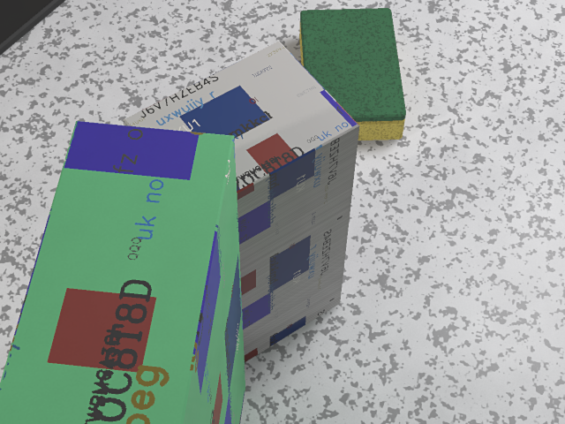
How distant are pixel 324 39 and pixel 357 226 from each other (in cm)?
13.4

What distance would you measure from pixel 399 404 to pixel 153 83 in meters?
0.274

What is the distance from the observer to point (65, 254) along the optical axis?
0.364 meters

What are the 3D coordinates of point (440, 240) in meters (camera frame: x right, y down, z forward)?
(0.095, 0.017, 0.633)

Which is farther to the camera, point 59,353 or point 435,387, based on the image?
point 435,387

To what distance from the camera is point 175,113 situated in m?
0.476

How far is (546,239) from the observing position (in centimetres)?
63.4

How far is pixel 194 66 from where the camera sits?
710mm

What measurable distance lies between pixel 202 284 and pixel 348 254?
27.7 centimetres

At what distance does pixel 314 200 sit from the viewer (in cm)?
49.8

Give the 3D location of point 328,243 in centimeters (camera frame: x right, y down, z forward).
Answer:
(2.4, 1.6, 54.1)

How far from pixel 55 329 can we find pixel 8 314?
26.7 cm

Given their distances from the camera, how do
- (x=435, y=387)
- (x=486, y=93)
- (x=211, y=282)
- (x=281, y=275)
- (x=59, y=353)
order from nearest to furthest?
(x=59, y=353)
(x=211, y=282)
(x=281, y=275)
(x=435, y=387)
(x=486, y=93)

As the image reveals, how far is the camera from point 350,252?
0.627 metres

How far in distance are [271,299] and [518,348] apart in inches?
5.87

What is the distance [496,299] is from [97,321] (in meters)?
0.320

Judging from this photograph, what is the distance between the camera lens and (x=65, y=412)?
331mm

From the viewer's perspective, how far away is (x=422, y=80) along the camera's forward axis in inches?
27.76

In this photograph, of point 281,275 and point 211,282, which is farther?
point 281,275

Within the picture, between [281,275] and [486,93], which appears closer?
[281,275]

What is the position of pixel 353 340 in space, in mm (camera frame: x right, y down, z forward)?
(40, 72, 594)

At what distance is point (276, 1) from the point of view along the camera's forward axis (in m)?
0.746

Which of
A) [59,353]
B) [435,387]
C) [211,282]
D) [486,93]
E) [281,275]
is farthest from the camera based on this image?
[486,93]
